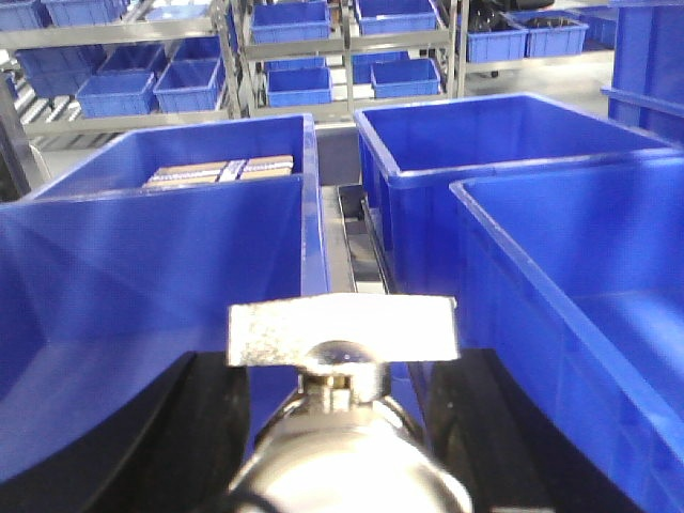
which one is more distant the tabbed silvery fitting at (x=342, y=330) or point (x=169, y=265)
Point (x=169, y=265) is farther.
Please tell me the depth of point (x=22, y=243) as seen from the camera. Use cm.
Point (x=22, y=243) sits about 55.2 cm away.
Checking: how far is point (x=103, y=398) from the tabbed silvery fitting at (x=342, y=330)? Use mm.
It comes to 479 mm.
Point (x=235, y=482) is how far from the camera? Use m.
0.091 m or so.
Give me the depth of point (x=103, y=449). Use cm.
It's about 7.9 cm away.
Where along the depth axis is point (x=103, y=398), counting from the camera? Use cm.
50.7 cm or so.
